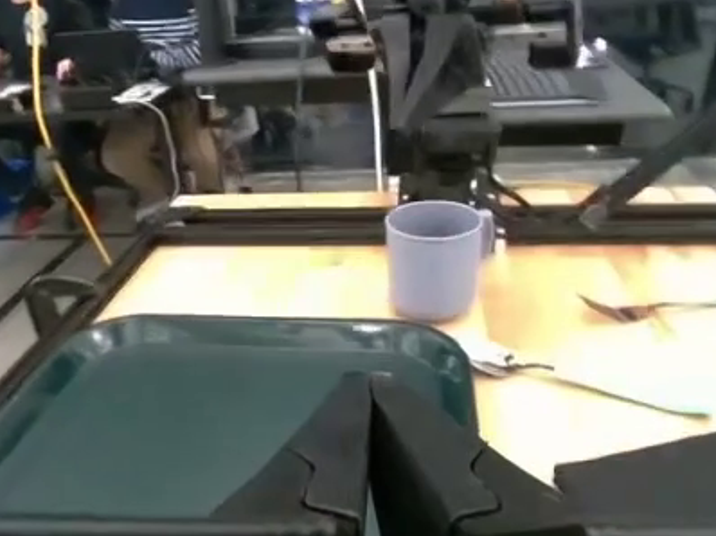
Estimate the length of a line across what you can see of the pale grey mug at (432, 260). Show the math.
Real span ~ 8.1 cm
Endpoints: (389, 260), (481, 260)
Span in pixels = 481 - 389 = 92 px
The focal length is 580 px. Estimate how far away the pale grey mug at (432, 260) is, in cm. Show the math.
Depth = focal length * real span / span in pixels = 580 * 8.1 / 92 = 51.1 cm
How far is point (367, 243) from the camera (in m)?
0.695
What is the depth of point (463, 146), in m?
0.617
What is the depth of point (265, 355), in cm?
50.6
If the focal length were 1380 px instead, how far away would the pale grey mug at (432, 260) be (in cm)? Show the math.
Depth = focal length * real span / span in pixels = 1380 * 8.1 / 92 = 121.5 cm
